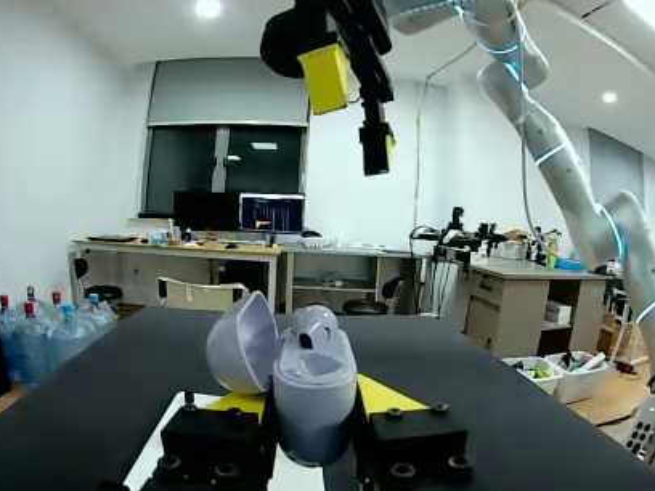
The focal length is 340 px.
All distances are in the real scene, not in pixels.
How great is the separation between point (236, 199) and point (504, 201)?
240.4 centimetres

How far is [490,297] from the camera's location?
1.78m

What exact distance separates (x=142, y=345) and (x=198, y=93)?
116.23 inches

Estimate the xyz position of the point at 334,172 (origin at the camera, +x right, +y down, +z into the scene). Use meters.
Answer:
(0.065, -0.631, 2.882)

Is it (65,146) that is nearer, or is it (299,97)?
(65,146)

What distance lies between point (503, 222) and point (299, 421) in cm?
323.6

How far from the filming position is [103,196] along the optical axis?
250.6cm

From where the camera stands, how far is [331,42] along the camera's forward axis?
170mm

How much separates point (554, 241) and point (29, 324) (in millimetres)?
3486

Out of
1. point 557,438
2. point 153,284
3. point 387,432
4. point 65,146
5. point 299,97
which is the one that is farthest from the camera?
point 299,97

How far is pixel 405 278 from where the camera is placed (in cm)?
267.8

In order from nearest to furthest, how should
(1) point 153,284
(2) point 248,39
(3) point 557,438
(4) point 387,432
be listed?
(4) point 387,432
(3) point 557,438
(2) point 248,39
(1) point 153,284

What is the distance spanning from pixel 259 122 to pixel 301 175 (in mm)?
620

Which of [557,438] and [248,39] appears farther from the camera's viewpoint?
[248,39]

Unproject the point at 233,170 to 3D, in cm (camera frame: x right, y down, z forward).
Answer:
(-84.2, -67.6, 291.8)

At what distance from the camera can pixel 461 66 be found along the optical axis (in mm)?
2555

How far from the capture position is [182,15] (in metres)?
1.93

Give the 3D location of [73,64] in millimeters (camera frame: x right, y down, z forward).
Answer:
(-1922, -1403, 1759)

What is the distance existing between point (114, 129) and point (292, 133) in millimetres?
1694

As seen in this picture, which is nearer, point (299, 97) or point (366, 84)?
point (366, 84)

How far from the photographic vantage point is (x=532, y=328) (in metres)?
1.68

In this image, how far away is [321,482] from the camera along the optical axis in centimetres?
22.4

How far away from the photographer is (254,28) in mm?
2230
